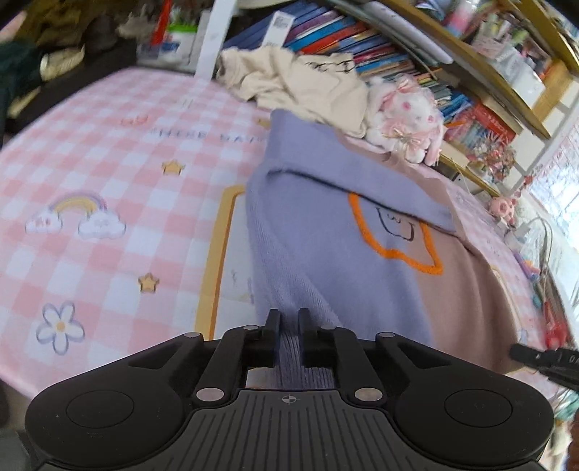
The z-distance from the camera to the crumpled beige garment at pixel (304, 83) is 45.9 cm.
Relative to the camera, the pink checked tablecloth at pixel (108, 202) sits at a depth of 20.5 cm.
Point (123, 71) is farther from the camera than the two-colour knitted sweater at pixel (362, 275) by 14.6 cm.
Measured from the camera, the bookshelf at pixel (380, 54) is 47.7 cm away.
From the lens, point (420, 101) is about 44.1 cm away.
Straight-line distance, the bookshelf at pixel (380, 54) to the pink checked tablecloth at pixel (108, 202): 61.5 cm.
